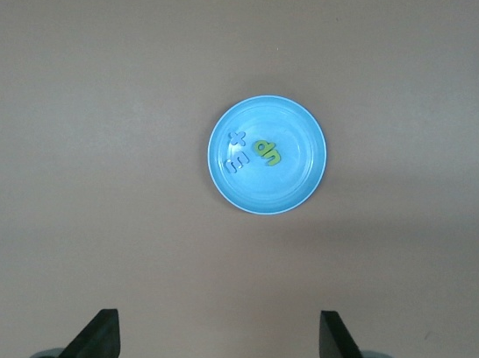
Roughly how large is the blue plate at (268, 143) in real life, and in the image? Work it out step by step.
True size ≈ 20.0 cm
Edges: (267, 95), (267, 214)
Apparent size = 214 - 95 = 119 px
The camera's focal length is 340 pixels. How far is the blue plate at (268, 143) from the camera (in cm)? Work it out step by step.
Depth = focal length * true size / apparent size = 340 * 20.0 / 119 = 57.1 cm
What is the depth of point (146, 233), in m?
0.619
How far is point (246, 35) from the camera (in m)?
0.569
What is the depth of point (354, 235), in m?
0.620
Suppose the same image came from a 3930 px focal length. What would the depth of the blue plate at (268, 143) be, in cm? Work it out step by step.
Depth = focal length * true size / apparent size = 3930 * 20.0 / 119 = 660.5 cm
